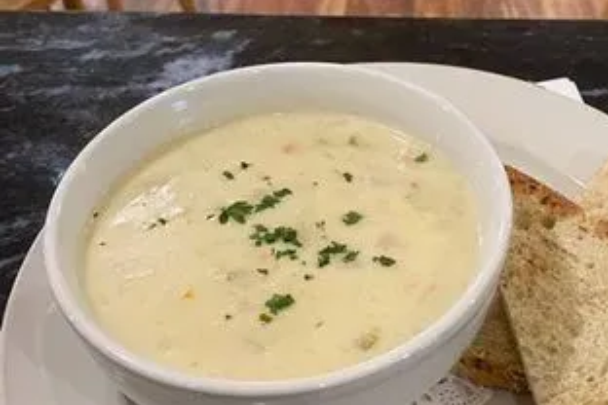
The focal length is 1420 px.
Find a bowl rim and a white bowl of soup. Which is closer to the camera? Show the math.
Bowl rim: at (287, 384), depth ≈ 40.2 cm
White bowl of soup: at (279, 248), depth ≈ 48.2 cm
Compare the depths: 40.2 < 48.2
Closer to the camera: bowl rim
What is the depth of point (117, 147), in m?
0.501
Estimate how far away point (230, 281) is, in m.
0.469
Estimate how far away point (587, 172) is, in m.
0.556
